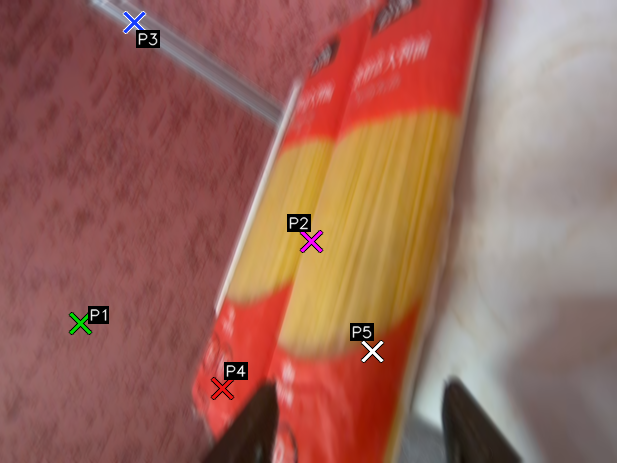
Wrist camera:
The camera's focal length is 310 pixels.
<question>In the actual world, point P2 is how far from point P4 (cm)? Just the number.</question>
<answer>10.5</answer>
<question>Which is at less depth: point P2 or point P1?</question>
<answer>point P2</answer>
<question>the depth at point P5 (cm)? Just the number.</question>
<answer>11.9</answer>
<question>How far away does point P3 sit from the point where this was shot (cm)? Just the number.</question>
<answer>58.4</answer>
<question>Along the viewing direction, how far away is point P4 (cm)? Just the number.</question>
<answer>19.8</answer>
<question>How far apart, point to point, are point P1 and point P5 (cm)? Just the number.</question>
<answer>62.4</answer>
